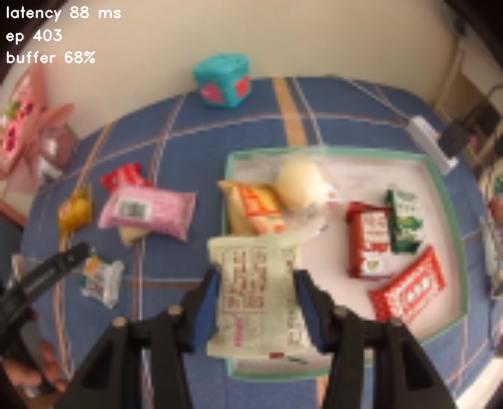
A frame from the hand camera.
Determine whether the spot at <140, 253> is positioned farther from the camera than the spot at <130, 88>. no
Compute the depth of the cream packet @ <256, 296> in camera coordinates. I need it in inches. 4.2
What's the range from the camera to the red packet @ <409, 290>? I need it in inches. 5.7
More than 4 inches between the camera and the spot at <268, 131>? yes
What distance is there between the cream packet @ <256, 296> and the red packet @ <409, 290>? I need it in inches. 6.6
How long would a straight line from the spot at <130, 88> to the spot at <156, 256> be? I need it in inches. 15.4
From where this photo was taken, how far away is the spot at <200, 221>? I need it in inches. 8.4
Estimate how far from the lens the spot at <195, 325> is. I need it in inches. 2.7
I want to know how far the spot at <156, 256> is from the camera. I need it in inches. 8.0
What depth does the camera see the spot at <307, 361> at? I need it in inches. 5.8
